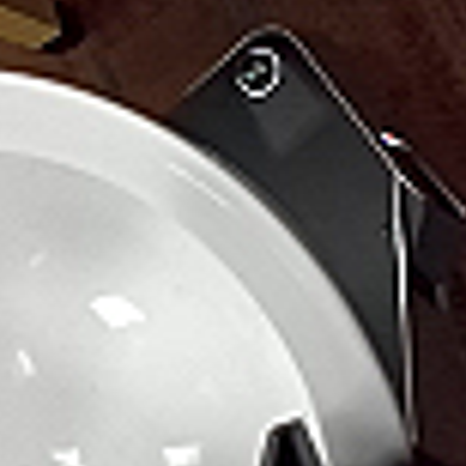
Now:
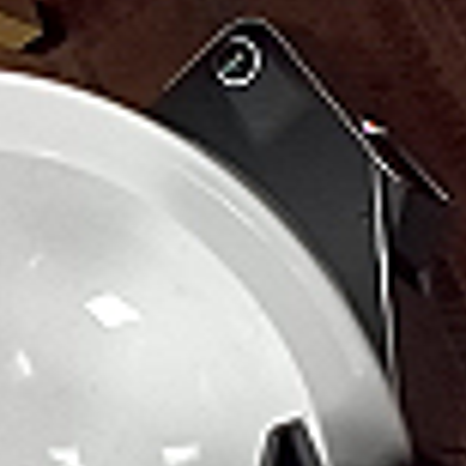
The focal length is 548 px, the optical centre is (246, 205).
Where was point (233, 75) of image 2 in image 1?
[254, 86]
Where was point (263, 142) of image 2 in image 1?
[282, 153]
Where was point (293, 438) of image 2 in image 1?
on the gripper
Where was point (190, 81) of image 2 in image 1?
[211, 89]
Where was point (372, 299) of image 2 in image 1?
[390, 315]
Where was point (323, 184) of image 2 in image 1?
[342, 198]
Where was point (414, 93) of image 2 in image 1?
[434, 103]
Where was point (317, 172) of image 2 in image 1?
[336, 185]
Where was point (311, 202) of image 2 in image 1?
[330, 215]
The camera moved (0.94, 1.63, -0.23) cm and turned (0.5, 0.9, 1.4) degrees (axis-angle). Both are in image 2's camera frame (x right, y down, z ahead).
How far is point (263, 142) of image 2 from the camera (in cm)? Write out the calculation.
In image 1: (282, 153)
Lens distortion: small
Without the rotation = (282, 153) rotated by (-0.5, -0.9, -1.4) degrees = (272, 157)
Shift in y = 157 - 142 = 15 px
Pixels from centre = 157 - 205 = -48 px
Depth = (focal length * move down - pixels from centre * move ahead) / shift = (548 * 1.63 - (-48) * (-0.23)) / 15 = (893.24 - 11.04) / 15 = 882.2 / 15 = 58.8 cm
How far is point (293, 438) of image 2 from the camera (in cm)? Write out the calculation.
In image 1: it moves with the camera, so can't triangulate
Depth by eye ~ 13.3 cm
